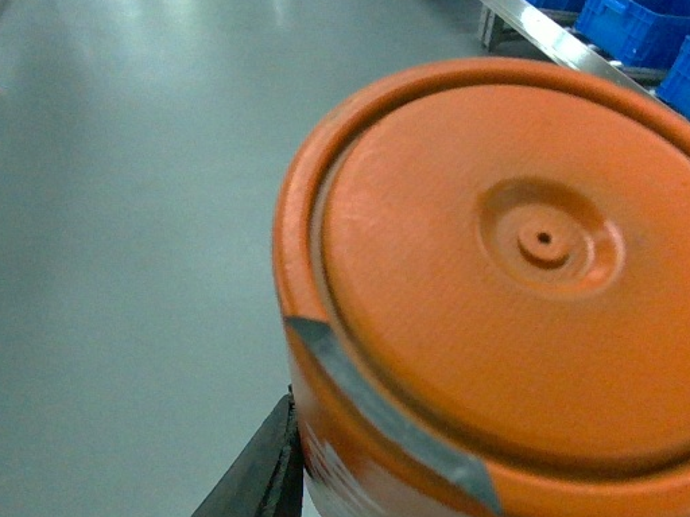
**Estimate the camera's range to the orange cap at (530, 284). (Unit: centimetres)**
About 6.7 centimetres

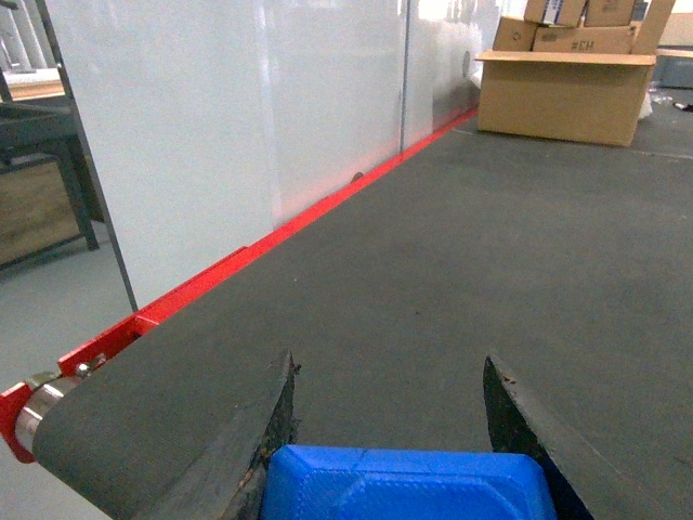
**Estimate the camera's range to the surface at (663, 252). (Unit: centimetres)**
About 67.6 centimetres

